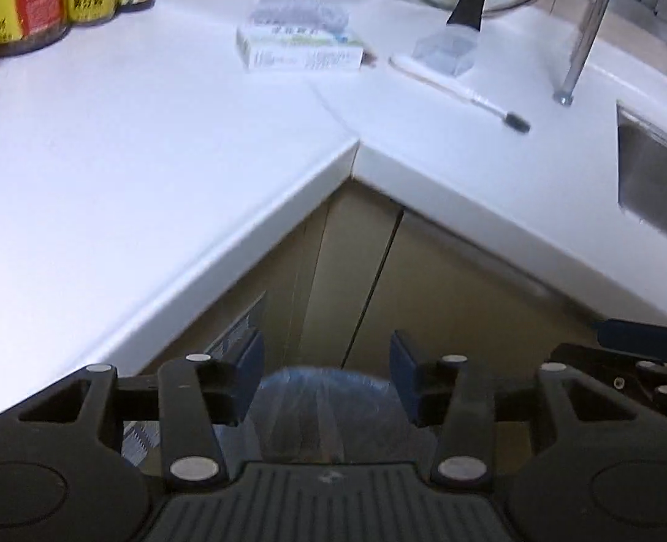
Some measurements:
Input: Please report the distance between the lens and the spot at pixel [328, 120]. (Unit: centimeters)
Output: roughly 37.2 cm
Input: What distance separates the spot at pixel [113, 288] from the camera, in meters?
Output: roughly 0.229 m
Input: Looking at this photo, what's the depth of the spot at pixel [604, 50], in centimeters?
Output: roughly 64.9 cm
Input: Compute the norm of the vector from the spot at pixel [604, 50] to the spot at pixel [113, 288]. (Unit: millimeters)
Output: roughly 846 mm
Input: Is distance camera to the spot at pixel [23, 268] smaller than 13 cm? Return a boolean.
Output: false
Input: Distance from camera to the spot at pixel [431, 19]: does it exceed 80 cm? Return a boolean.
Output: false
